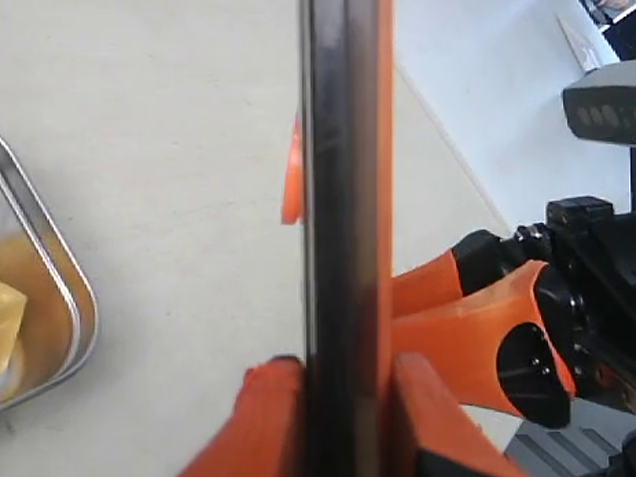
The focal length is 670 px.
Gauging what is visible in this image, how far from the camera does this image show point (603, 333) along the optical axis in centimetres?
23.1

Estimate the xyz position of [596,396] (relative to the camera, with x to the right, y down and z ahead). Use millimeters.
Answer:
(93, 53, 226)

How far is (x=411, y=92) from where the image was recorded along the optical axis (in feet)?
2.616

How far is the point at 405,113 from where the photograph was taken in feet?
2.498

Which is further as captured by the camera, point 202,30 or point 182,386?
point 202,30

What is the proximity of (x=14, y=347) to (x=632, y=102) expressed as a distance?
0.974 feet

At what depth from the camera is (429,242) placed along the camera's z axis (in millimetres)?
646

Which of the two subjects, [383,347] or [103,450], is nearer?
[383,347]

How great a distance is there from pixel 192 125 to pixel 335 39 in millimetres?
491

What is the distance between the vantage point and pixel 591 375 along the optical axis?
22.6 cm

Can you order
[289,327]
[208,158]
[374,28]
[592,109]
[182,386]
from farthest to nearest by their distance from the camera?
[208,158] → [289,327] → [182,386] → [592,109] → [374,28]

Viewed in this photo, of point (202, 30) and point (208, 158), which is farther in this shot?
point (202, 30)

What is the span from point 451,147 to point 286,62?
0.216m

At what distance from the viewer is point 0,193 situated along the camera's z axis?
34.9cm

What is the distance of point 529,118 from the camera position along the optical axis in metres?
1.013

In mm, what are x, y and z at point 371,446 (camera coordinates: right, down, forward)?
(8, 29, 95)

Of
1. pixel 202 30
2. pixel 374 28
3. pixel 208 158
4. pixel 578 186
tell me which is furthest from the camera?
pixel 578 186

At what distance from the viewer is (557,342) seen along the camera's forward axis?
0.232 meters

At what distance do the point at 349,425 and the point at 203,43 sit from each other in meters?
0.590

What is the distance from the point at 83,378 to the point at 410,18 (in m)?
0.694

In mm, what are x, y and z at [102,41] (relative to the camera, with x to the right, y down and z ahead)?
(-170, -155, 539)

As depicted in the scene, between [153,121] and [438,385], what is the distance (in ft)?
1.523

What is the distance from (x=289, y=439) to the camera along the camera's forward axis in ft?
0.290
